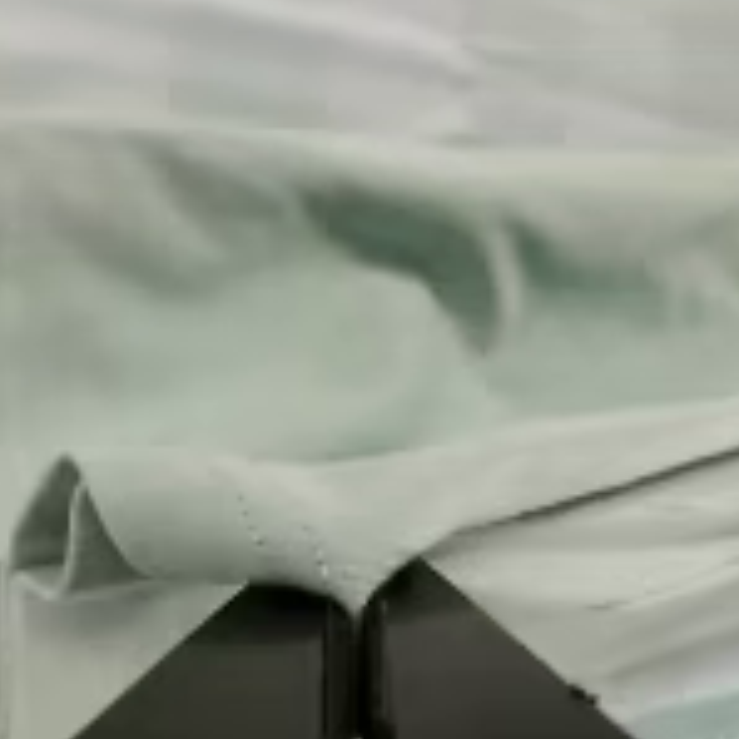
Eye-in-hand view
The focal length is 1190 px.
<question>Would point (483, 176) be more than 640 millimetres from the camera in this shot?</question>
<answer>no</answer>
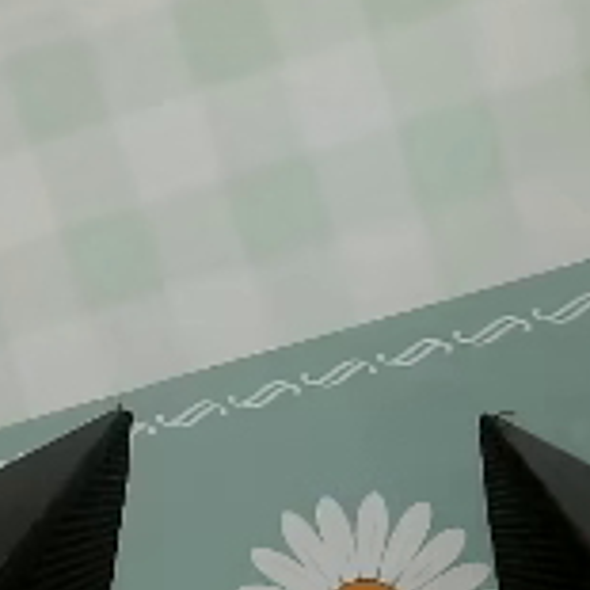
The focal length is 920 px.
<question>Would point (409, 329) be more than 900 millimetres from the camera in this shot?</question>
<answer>no</answer>
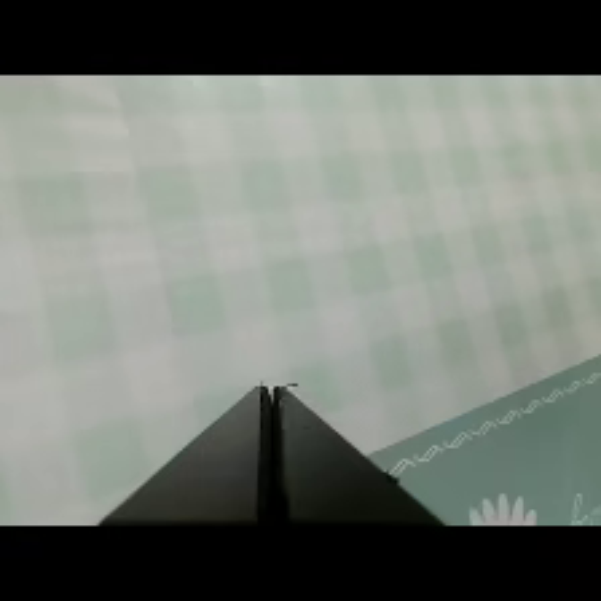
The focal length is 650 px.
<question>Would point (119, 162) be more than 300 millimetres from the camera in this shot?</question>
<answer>yes</answer>
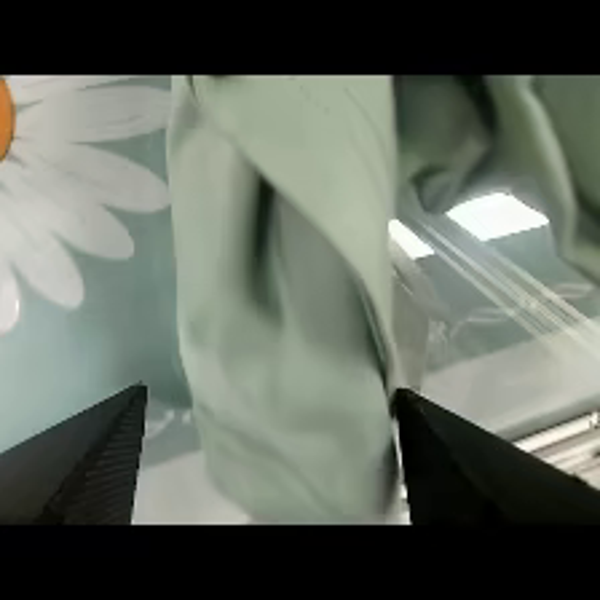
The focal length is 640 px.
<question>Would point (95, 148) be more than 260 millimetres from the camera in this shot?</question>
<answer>no</answer>
